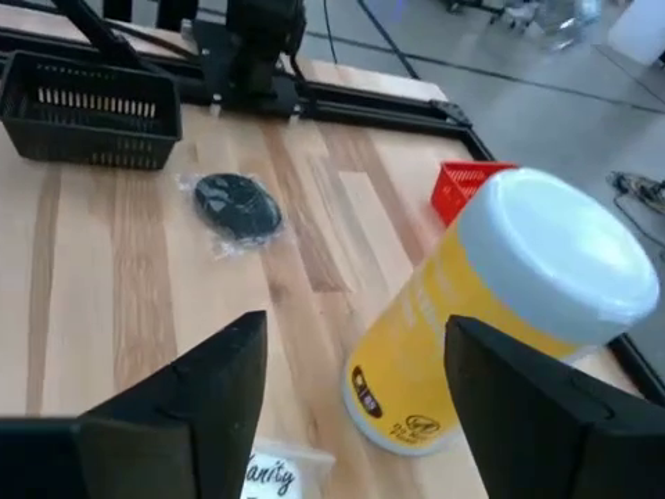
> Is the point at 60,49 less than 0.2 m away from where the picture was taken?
no
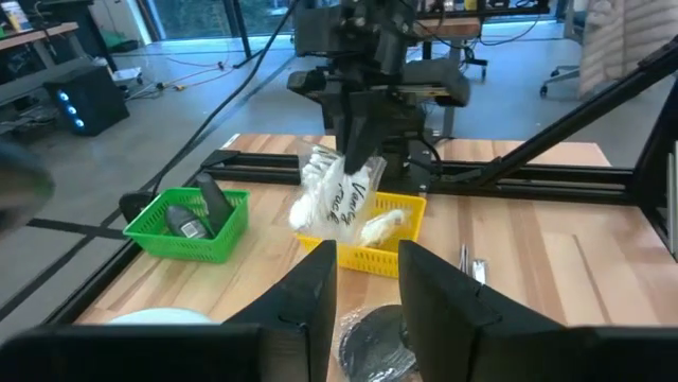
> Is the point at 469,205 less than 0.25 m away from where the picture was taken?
no
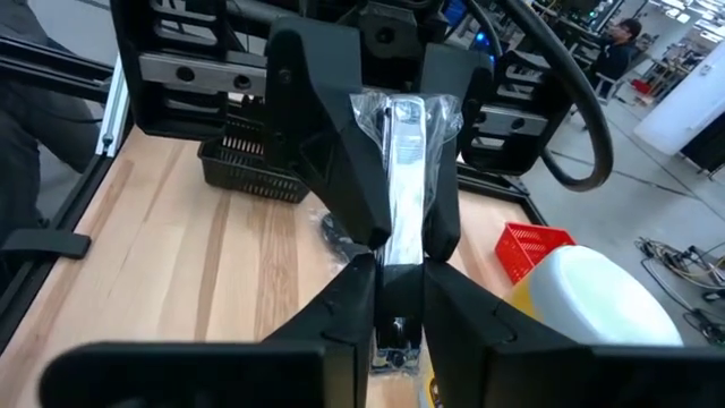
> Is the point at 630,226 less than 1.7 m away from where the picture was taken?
no
